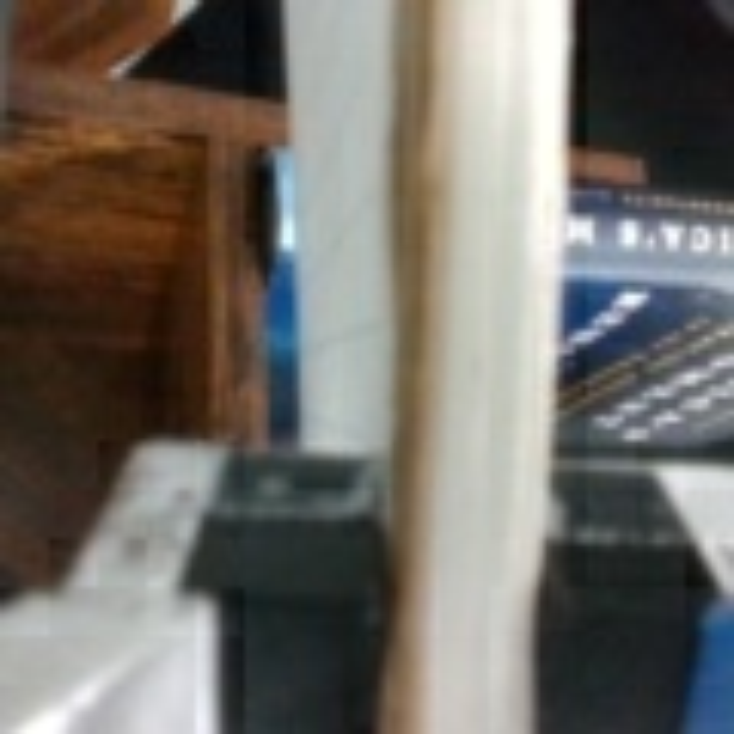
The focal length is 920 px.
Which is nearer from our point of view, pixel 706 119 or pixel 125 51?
pixel 125 51

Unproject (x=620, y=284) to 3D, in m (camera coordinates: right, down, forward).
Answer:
(0.059, -0.030, 0.245)

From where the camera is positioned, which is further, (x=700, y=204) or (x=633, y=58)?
(x=633, y=58)

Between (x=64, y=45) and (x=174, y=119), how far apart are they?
195 millimetres

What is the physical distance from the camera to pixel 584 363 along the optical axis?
30.2 cm

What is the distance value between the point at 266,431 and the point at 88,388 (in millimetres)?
165

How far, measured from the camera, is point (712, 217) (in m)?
0.253

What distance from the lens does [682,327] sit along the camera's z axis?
0.276m

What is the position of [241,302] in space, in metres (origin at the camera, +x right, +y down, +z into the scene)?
(-0.036, -0.021, 0.212)

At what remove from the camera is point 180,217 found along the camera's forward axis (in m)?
0.260

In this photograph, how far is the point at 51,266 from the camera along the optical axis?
28.7 cm

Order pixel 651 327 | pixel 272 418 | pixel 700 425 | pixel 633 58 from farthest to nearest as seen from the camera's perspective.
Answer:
pixel 633 58 → pixel 700 425 → pixel 272 418 → pixel 651 327

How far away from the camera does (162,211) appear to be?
25.7 centimetres

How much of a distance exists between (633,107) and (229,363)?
0.595 meters

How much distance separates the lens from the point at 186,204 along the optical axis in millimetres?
253

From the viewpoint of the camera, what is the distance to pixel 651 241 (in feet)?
0.802

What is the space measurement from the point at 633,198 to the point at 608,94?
51.3 cm

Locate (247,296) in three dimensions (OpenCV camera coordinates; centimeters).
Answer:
(-3.4, -2.3, 21.3)

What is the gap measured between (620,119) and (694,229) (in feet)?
1.644

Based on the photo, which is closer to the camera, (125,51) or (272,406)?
(272,406)

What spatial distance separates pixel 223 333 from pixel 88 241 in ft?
0.287

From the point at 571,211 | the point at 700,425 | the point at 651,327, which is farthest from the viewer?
the point at 700,425

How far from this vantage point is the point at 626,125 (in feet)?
2.339
